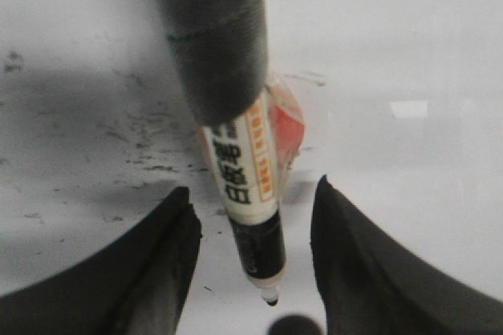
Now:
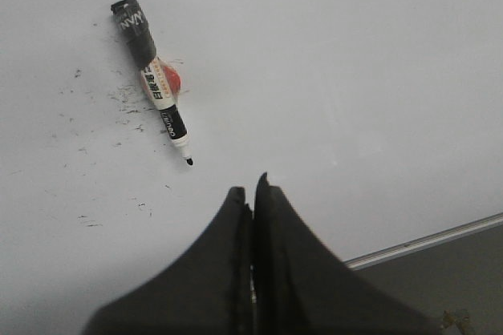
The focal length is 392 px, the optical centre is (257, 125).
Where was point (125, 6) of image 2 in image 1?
out of view
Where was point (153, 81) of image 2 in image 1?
[236, 162]
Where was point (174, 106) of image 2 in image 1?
[275, 216]
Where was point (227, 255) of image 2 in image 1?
on the gripper
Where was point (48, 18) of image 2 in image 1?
out of view
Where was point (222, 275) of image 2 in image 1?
on the gripper
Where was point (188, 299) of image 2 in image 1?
on the gripper
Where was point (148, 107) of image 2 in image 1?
[200, 166]
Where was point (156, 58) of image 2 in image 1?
[263, 96]
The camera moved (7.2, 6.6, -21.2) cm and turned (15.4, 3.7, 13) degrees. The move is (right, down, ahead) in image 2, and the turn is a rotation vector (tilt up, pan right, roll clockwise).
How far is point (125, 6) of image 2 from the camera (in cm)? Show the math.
Same point in image 1: out of view, so can't triangulate
Depth by eye ≈ 27.0 cm
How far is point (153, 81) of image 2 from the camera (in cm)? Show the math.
Same point in image 1: (236, 162)
Lens distortion: small
Without the rotation = (236, 162) rotated by (-15.4, -3.7, -13) degrees = (230, 281)
Disparity in y = 281 - 81 = 200 px
Pixels from centre = 281 - 125 = 156 px
Depth = (focal length * move down - pixels from centre * move ahead) / disparity = (392 * 6.6 - 156 * (-21.2)) / 200 = (2587.2 - (-3307.2)) / 200 = 5894.4 / 200 = 29.5 cm
